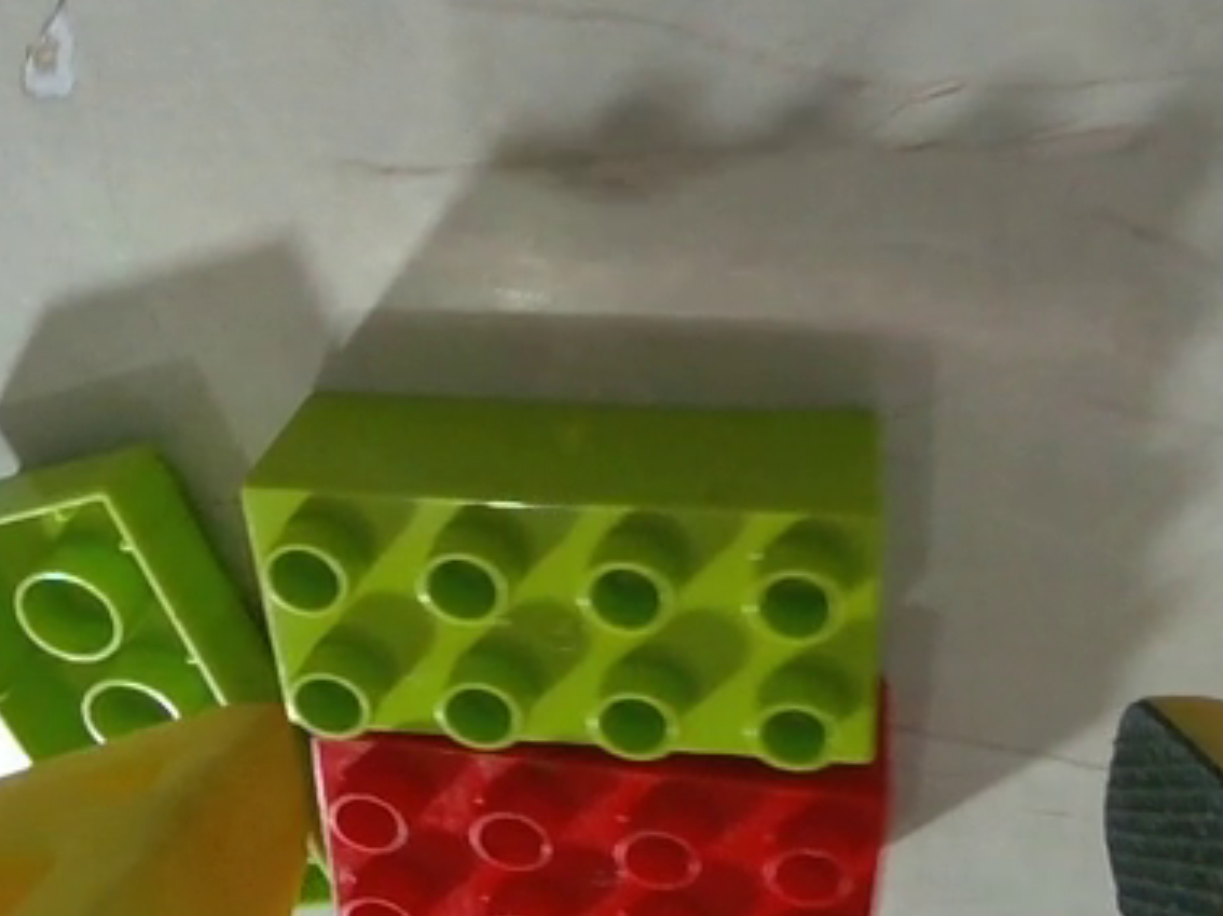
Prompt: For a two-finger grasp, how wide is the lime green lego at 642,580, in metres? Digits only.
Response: 0.036

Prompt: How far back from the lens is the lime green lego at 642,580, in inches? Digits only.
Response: 5.0

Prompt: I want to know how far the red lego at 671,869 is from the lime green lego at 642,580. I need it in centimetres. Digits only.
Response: 3.6

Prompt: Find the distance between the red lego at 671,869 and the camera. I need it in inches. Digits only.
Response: 5.4

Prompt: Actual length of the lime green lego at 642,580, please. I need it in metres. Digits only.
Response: 0.061

